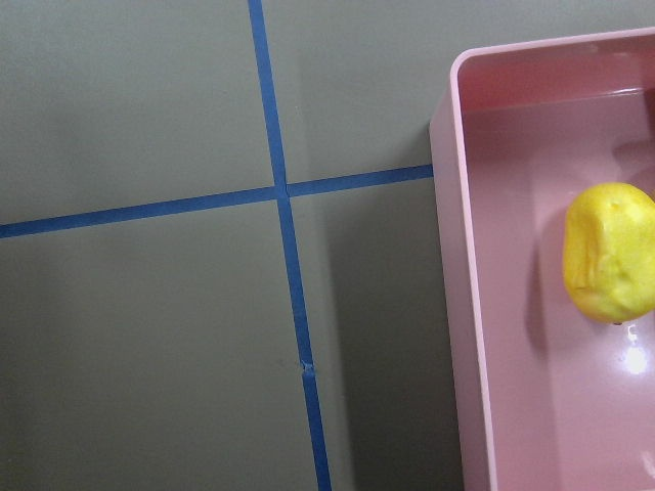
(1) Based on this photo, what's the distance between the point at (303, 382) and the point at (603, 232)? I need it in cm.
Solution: 23.2
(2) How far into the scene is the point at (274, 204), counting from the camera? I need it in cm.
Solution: 35.7
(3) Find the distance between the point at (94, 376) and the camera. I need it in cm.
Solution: 36.5
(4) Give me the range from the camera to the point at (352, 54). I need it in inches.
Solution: 13.8
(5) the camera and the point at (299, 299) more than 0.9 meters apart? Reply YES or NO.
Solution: NO
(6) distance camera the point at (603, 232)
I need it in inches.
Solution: 11.9
